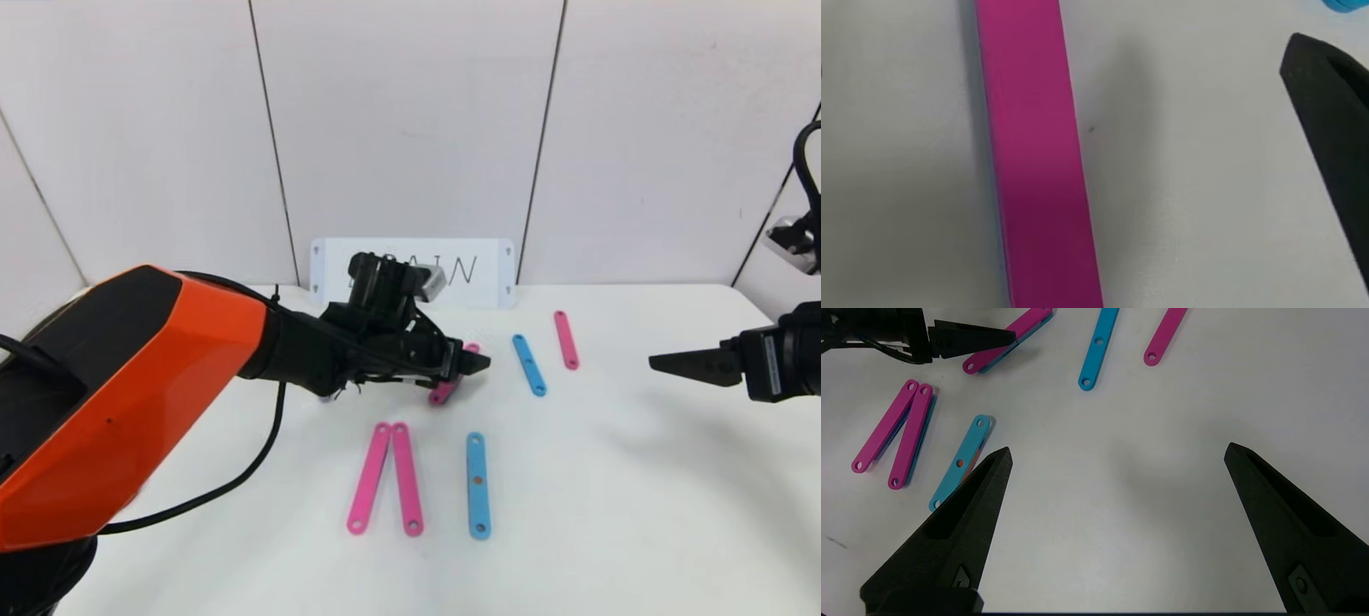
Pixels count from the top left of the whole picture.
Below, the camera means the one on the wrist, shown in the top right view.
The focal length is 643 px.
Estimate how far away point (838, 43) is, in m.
0.148
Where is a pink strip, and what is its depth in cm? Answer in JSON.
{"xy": [1032, 145], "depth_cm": 14.1}
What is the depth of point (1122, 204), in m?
0.155
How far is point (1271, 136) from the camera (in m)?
0.171
